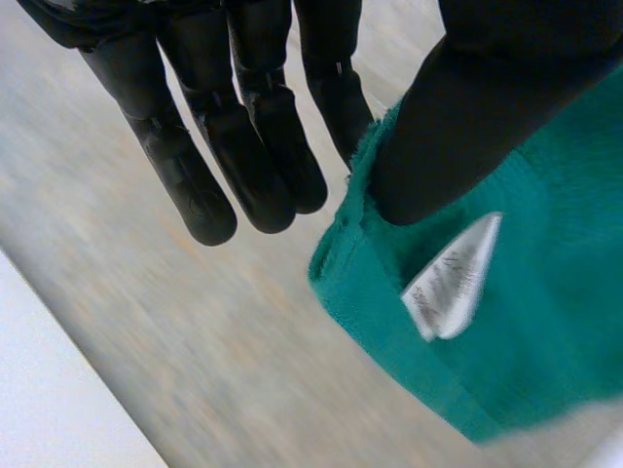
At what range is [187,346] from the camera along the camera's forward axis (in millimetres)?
549

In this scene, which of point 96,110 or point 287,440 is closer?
point 287,440

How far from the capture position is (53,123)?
62.1 centimetres

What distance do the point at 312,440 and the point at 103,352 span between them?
329 mm

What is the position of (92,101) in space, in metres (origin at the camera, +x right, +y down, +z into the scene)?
(-0.357, -0.220, 0.616)

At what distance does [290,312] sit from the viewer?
0.539m

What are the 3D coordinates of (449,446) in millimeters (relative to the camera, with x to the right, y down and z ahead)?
(175, 267, 485)

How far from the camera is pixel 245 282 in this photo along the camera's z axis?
1.820 ft

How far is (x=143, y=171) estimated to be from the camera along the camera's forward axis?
1.933 ft

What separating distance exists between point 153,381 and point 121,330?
0.297 ft

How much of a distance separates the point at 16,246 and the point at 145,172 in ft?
0.777

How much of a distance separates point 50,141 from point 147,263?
268 millimetres

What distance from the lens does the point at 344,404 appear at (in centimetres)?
51.0

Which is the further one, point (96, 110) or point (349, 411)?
point (96, 110)

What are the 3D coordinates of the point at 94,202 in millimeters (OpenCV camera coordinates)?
(-338, -54, 590)

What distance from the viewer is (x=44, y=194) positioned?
602mm

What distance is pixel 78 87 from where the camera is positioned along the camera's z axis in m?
0.622

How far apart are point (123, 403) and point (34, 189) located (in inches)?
14.31

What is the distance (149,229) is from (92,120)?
209mm

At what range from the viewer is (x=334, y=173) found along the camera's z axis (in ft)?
1.852

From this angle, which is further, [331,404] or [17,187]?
[17,187]
